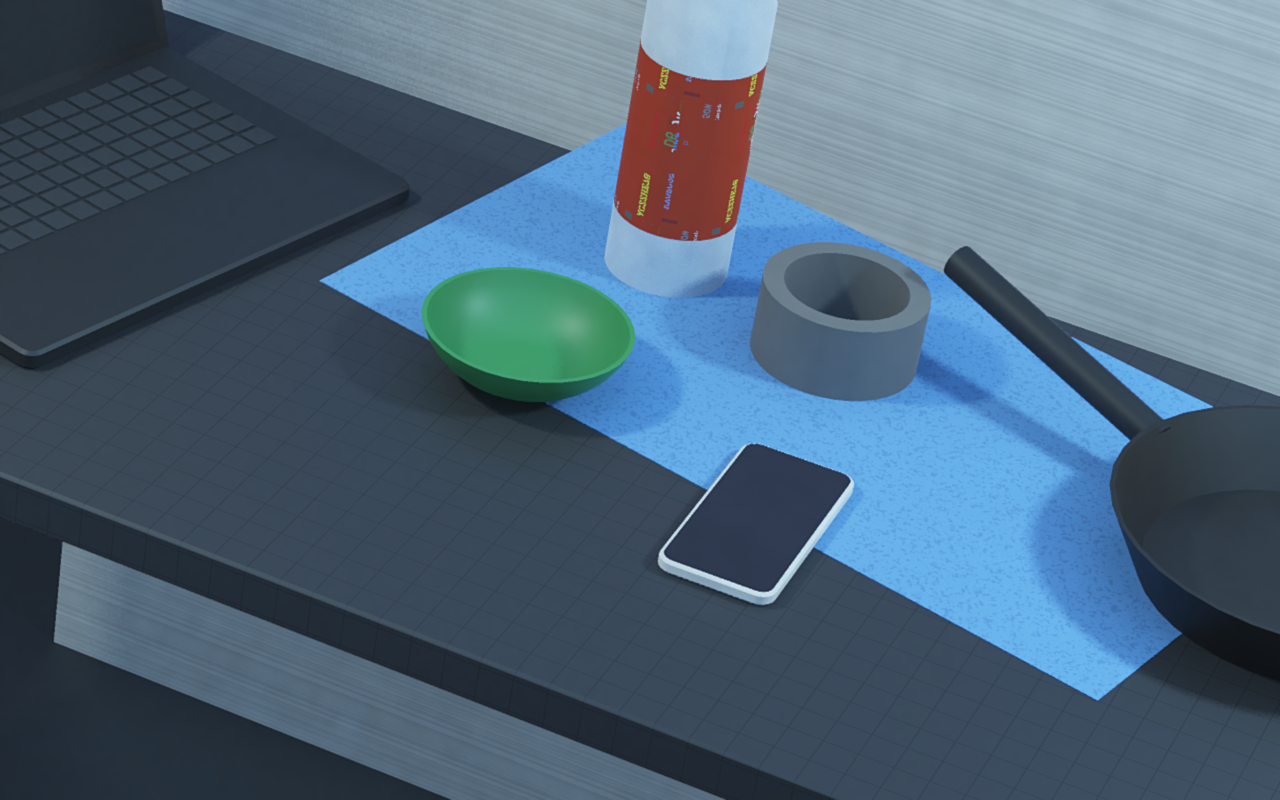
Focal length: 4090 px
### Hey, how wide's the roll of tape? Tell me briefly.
Just about 0.10m.

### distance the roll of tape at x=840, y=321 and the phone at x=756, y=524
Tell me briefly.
Roughly 0.17m in a straight line.

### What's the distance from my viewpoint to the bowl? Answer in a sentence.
Its depth is about 2.40m.

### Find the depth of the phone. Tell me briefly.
About 2.26m.

